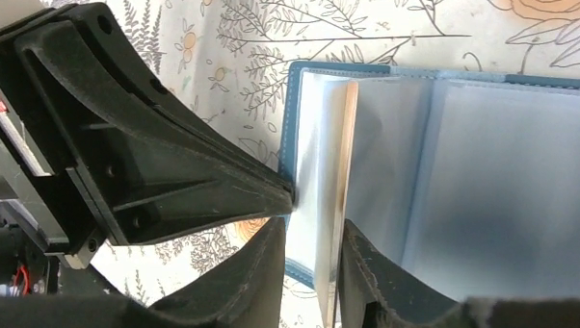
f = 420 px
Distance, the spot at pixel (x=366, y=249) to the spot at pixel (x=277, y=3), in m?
0.160 m
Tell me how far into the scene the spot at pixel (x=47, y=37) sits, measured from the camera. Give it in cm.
15.2 cm
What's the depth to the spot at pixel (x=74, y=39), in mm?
161 mm
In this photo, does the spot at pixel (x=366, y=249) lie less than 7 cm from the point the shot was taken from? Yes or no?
No
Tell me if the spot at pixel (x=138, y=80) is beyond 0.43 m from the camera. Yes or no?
No
